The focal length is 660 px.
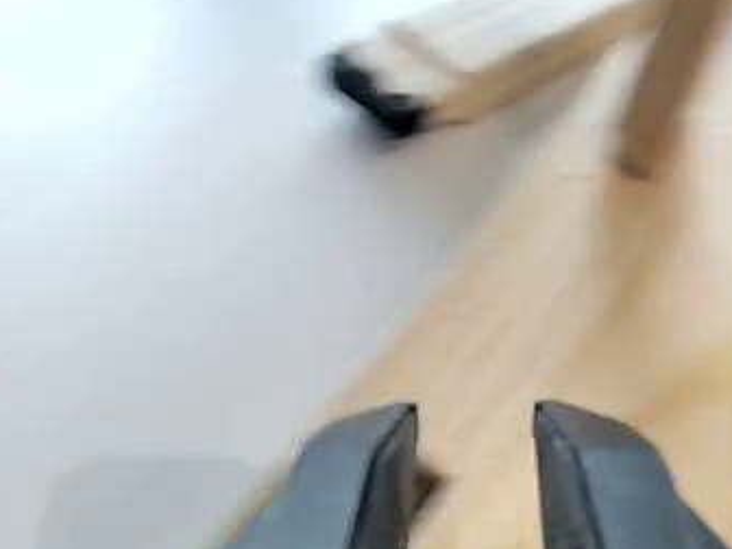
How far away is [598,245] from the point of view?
185 millimetres

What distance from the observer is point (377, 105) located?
211 millimetres

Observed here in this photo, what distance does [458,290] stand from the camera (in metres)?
0.174

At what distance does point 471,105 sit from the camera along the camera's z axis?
8.66 inches

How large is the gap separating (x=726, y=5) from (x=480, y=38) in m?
0.081

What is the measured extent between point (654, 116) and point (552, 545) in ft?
0.516

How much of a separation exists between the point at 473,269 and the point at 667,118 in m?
0.074

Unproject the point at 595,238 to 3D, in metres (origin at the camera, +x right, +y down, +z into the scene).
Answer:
(0.065, -0.011, 0.187)

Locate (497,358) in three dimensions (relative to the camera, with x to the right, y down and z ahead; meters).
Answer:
(0.033, 0.020, 0.161)

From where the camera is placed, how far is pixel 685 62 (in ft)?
0.598

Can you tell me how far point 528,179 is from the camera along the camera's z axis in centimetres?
20.1

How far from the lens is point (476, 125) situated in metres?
0.215

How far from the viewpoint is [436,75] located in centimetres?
22.1

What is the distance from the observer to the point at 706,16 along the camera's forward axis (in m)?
0.173

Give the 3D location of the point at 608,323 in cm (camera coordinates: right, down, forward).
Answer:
(6.4, 1.2, 16.8)

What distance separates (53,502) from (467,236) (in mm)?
118

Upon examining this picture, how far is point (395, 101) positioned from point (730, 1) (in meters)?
0.093
